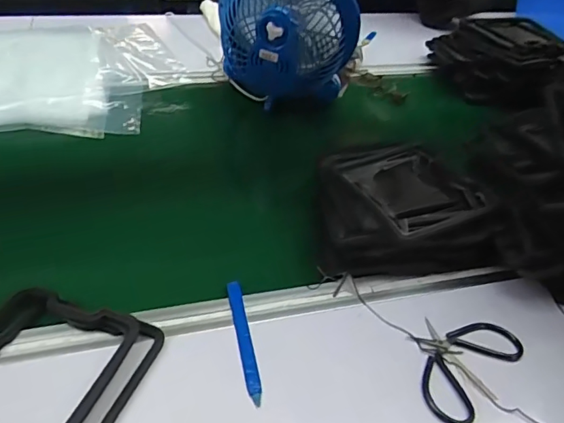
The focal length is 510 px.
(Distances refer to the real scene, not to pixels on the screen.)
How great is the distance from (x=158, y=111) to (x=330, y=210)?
40.4 centimetres

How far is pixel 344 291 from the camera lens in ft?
1.893

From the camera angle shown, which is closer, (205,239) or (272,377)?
(272,377)

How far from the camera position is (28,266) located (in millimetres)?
690

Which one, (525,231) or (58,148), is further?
(58,148)

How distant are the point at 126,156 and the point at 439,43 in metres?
0.636

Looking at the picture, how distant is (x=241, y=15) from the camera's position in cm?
77.2

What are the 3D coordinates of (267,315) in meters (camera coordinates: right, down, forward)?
(-0.016, 0.112, 0.546)

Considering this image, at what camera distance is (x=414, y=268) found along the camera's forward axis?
65.2 centimetres

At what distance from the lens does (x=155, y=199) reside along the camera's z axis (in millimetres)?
749

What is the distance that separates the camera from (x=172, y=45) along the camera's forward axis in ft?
3.375

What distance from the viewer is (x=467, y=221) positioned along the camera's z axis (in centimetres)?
54.3

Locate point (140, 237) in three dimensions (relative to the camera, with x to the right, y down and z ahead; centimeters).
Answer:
(-20.7, 3.7, 74.0)

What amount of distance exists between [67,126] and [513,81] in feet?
2.493

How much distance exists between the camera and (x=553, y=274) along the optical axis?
0.546 metres

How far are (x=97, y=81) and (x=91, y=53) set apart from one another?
0.382 ft

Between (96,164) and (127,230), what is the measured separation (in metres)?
0.108

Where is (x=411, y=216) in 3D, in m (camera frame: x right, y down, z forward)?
(0.142, 0.006, 0.556)

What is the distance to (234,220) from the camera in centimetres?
74.6

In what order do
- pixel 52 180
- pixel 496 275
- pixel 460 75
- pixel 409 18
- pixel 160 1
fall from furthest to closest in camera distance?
pixel 160 1 > pixel 409 18 > pixel 460 75 > pixel 52 180 > pixel 496 275

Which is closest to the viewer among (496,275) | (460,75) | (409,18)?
(496,275)

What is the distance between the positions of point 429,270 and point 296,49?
0.379 meters

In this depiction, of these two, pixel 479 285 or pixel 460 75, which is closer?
pixel 479 285
